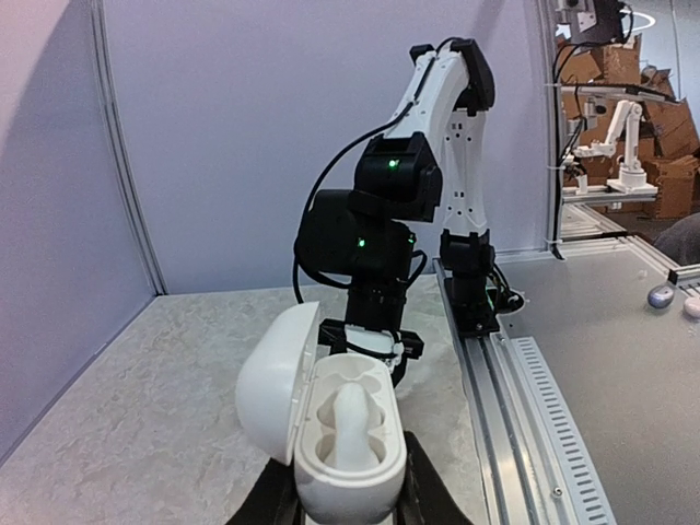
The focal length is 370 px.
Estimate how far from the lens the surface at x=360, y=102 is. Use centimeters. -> 73
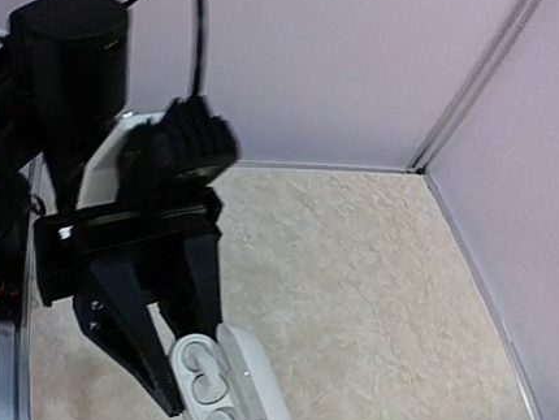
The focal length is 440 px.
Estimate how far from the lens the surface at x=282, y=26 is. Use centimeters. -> 60
